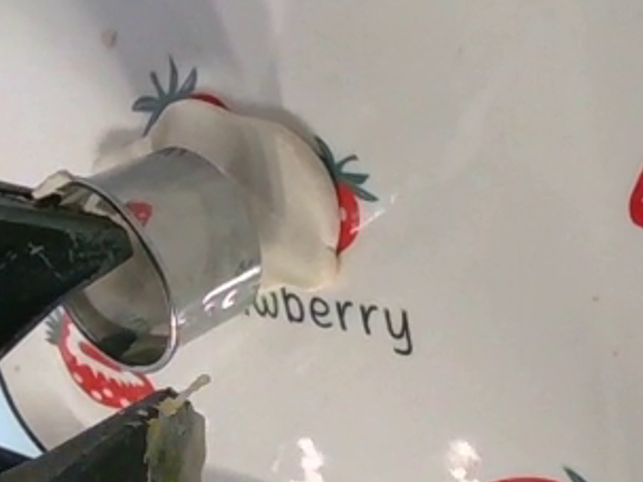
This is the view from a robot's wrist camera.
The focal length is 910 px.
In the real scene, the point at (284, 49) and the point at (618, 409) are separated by 13.7 cm, point to point.
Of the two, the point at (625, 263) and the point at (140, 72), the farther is the point at (140, 72).
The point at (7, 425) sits 49.6 cm from the camera.
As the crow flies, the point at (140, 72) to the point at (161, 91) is 1.0 cm.
